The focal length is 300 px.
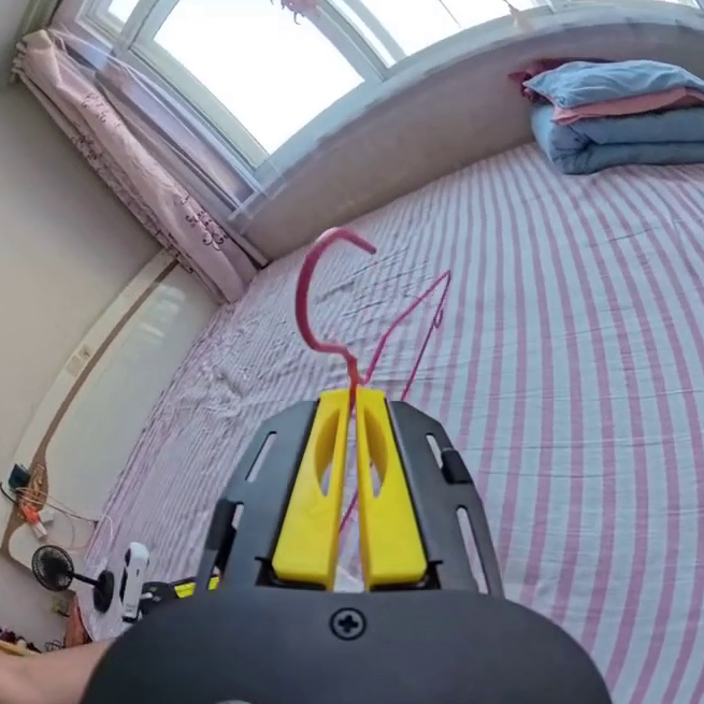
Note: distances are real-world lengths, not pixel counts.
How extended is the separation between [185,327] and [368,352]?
1473mm

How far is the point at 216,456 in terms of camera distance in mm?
769

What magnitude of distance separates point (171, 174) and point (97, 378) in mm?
1195

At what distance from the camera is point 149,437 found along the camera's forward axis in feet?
4.05

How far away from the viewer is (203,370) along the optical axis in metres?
1.29

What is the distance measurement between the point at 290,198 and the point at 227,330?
74.7 centimetres

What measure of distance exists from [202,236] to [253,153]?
634 mm

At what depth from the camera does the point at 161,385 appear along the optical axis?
58.16 inches

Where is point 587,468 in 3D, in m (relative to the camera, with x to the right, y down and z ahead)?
(0.260, 0.118, 0.252)

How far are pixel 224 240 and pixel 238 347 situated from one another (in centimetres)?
84.2

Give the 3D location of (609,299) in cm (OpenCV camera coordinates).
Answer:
(38.3, -9.1, 35.1)

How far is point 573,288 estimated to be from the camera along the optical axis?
1.333 ft

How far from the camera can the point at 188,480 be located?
783 mm

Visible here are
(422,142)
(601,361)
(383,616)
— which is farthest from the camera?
(422,142)

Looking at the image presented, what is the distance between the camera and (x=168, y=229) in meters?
1.49

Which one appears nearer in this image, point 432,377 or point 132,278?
point 432,377

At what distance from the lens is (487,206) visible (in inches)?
28.49

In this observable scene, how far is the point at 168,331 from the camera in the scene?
5.178 ft

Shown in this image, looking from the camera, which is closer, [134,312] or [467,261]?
[467,261]

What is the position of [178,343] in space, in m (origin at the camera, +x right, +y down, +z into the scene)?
(-1.020, -0.073, 1.609)

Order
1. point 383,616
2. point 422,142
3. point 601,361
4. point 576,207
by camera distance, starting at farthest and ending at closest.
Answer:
point 422,142
point 576,207
point 601,361
point 383,616

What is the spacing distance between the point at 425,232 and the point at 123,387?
1.59 metres

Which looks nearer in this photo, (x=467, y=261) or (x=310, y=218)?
(x=467, y=261)
